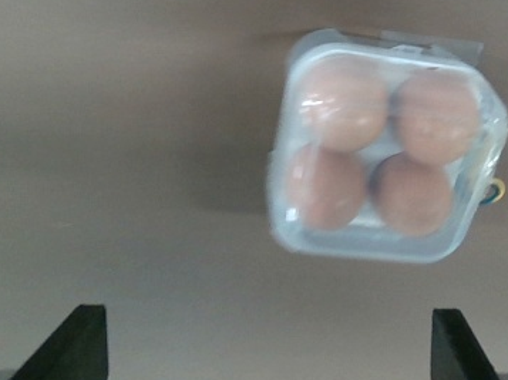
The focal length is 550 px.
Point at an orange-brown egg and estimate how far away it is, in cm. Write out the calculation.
Location: (345, 90)
Edge pixels: (343, 56), (343, 151)
Apparent span = 151 - 56 = 95 px
Real span: about 4.4 cm
Distance from the camera = focal length * real span / apparent span = 550 * 4.4 / 95 = 25.5 cm
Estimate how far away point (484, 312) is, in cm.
37.5
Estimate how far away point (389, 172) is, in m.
0.277
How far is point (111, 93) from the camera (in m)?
0.283
